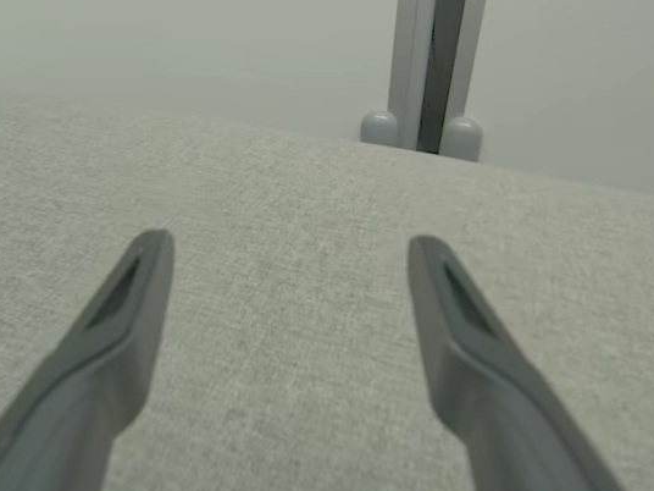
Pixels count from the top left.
In three-dimensional space, how far apart are the spot at pixel (352, 180) and the spot at pixel (522, 82)?
(a) 188 mm
(b) 41 mm
(c) 402 mm
(d) 88 mm
Answer: c
In three-dimensional space, how far apart are the spot at pixel (238, 40) and the spot at pixel (514, 98)?
(a) 209 mm
(b) 146 mm
(c) 425 mm
(d) 298 mm
Answer: d
In three-dimensional space, how far apart are the spot at pixel (636, 134) and the spot at pixel (158, 487)?
(a) 154 mm
(b) 1202 mm
(c) 606 mm
(d) 306 mm
Answer: c
i need the depth for the spot at pixel (514, 98)
(a) 1092 mm
(b) 1935 mm
(c) 616 mm
(d) 348 mm
Answer: c
is the spot at pixel (158, 487) more distant from the lens than the spot at pixel (352, 180)
(a) Yes
(b) No
Answer: b
Tell me: the spot at pixel (613, 378) or the spot at pixel (238, 40), which is nearer the camera?
(a) the spot at pixel (613, 378)
(b) the spot at pixel (238, 40)
Answer: a
